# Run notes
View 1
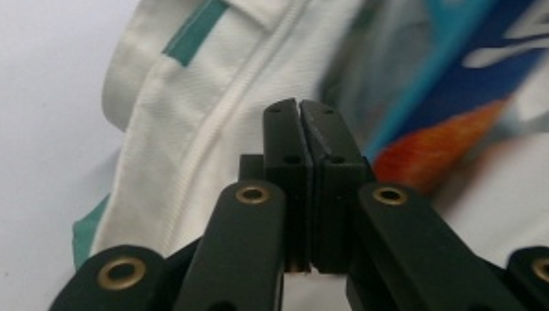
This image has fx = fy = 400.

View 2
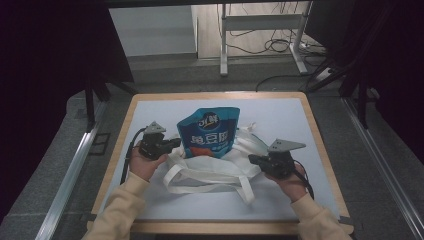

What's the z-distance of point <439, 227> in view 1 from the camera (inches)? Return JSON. {"value_in": 2.7}
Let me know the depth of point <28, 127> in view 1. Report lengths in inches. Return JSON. {"value_in": 8.6}
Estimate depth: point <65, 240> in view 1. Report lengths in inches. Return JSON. {"value_in": 7.5}
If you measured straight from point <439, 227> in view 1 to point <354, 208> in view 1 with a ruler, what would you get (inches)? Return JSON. {"value_in": 0.7}
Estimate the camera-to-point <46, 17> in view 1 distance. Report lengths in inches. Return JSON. {"value_in": 10.4}
